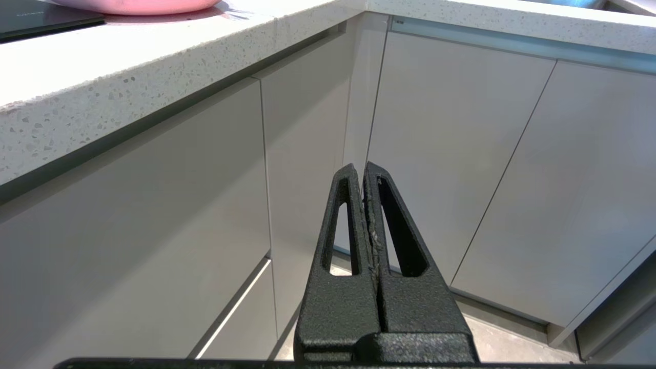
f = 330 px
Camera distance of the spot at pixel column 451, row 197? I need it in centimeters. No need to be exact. approximately 81 cm
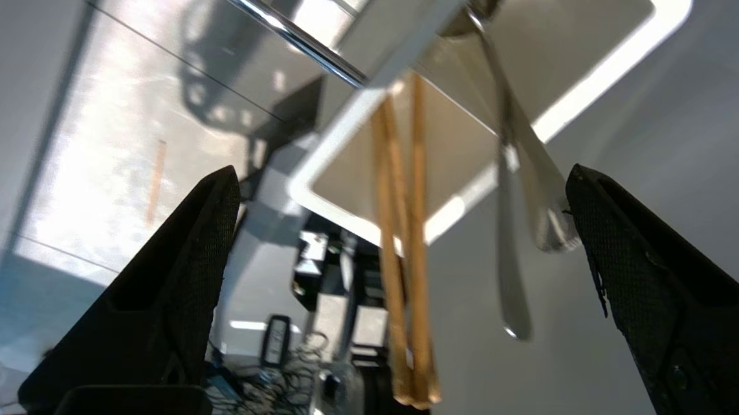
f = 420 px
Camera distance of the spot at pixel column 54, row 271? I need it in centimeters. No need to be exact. approximately 107 cm
